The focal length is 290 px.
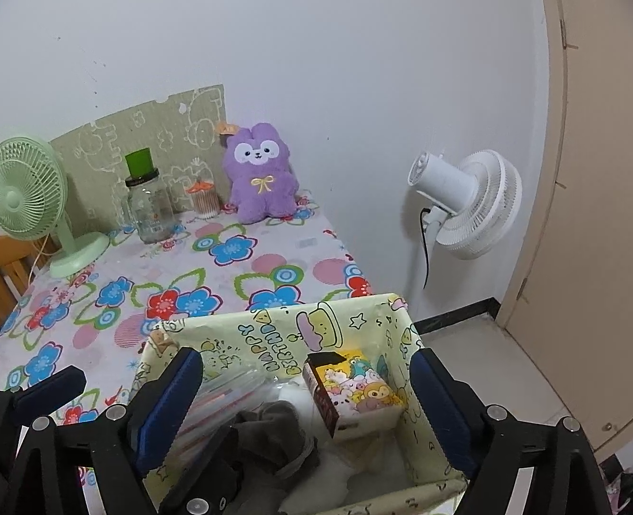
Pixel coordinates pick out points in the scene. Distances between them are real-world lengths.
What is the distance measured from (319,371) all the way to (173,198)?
60.6 centimetres

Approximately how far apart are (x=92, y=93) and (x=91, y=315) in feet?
1.66

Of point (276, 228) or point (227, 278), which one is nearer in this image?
point (227, 278)

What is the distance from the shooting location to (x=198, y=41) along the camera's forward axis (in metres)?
0.47

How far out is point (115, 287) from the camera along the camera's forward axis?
41.6 centimetres

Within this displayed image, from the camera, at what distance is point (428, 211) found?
683 mm

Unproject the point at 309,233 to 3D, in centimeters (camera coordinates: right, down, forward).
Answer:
(-1.3, -4.3, 52.0)

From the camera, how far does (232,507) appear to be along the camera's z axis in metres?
0.15

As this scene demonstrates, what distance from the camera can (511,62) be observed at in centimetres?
63.2

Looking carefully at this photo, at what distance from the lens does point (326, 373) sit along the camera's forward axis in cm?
20.2

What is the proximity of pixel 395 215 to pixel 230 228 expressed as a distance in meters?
0.49

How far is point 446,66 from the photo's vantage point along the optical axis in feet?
2.04

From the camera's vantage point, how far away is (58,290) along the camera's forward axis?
42.0 centimetres

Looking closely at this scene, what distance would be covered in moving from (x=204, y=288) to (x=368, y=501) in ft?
1.19

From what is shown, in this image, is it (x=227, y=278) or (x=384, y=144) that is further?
(x=384, y=144)

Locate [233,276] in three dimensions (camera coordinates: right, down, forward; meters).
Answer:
(-0.124, 0.028, 0.425)

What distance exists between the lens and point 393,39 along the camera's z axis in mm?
564

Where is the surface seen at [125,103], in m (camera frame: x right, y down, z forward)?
(-0.424, -0.356, 0.493)

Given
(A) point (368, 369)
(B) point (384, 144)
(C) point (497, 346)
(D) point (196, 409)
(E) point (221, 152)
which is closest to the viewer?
(D) point (196, 409)

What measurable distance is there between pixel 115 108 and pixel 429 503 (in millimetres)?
791

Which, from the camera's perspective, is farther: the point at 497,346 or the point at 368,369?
the point at 497,346

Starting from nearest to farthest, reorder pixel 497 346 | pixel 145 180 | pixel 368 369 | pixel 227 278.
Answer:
pixel 368 369 < pixel 227 278 < pixel 145 180 < pixel 497 346

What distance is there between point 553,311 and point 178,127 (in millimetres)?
1388
